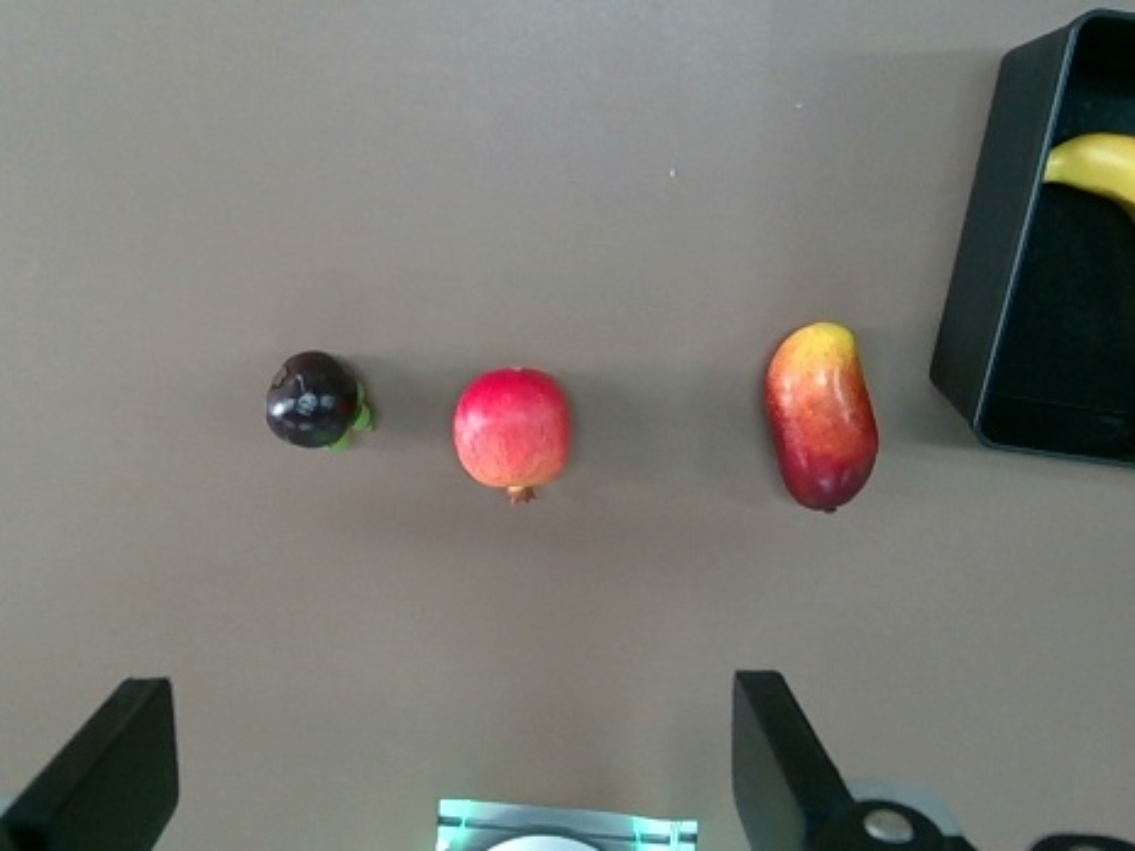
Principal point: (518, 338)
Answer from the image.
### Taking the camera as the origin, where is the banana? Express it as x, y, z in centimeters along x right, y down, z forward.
(35.8, -10.2, 56.3)

